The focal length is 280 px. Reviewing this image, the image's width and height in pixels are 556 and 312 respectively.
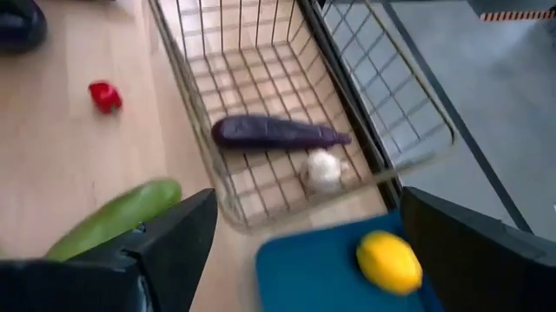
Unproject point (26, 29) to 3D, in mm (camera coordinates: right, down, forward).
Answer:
(-283, -144, 315)

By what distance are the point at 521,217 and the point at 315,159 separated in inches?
64.52

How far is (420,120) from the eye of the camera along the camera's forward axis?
59.41 inches

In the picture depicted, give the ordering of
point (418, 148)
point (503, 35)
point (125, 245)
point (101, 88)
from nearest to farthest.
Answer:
point (125, 245), point (101, 88), point (418, 148), point (503, 35)

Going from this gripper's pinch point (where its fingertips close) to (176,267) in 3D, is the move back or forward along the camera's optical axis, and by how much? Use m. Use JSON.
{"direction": "back", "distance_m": 0.031}

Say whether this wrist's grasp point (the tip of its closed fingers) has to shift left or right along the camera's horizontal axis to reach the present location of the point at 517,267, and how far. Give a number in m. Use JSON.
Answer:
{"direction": "right", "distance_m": 0.041}

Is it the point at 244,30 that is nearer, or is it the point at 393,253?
the point at 393,253

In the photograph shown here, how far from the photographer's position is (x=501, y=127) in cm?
164.9

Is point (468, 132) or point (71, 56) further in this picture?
point (468, 132)

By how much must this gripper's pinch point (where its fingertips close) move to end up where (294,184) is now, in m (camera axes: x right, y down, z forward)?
(0.009, 0.014, 0.228)

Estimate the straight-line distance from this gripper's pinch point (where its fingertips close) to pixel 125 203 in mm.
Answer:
212

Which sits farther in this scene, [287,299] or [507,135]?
[507,135]

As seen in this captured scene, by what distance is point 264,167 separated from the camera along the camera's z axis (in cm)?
33.8

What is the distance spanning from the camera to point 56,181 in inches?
11.23

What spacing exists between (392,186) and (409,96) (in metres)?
1.400

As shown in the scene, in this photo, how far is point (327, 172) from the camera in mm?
304

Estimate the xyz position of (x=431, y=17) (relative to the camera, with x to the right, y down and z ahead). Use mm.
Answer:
(1086, -993, 1989)

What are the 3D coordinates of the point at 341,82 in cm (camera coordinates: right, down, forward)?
(8.9, -10.5, 39.8)

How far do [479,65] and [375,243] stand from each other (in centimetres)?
212.7

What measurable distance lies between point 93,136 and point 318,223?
27.0 cm

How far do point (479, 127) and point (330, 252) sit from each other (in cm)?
171.8

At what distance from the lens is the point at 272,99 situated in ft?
1.249

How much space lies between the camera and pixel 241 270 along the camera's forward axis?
11.29 inches

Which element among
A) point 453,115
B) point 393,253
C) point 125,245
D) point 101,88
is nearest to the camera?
point 125,245

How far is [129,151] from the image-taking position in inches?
12.33

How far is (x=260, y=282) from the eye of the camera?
0.921 ft

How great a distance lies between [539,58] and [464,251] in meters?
2.848
